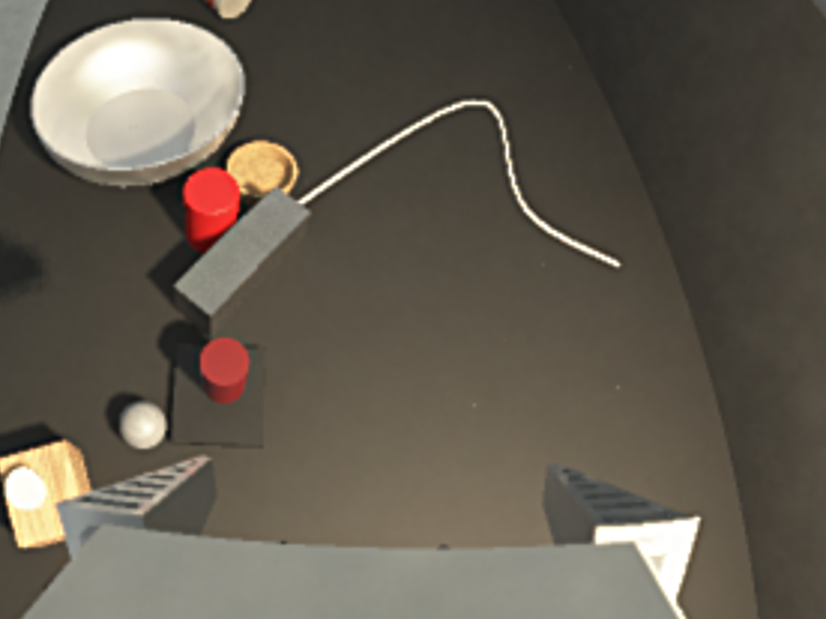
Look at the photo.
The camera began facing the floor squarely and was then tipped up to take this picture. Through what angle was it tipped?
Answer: 31 degrees
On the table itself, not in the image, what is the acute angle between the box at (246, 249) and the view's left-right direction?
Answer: 57 degrees
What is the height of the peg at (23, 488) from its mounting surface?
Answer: 0.5 inches
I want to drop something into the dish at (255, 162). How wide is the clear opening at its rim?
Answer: 2.8 inches
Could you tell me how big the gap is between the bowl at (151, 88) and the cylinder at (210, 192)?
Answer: 0.9 inches
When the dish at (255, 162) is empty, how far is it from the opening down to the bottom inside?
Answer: 0.8 inches
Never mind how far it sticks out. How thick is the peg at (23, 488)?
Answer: 1.3 inches
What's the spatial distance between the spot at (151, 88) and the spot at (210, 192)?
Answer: 9.5 inches
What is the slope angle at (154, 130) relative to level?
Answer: 0 degrees
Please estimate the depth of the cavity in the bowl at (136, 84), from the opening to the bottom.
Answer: 2.8 inches
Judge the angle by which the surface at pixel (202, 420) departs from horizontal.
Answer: 0 degrees
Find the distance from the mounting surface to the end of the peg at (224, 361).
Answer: 2.5 inches
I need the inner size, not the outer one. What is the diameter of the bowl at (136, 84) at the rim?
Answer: 9.2 inches
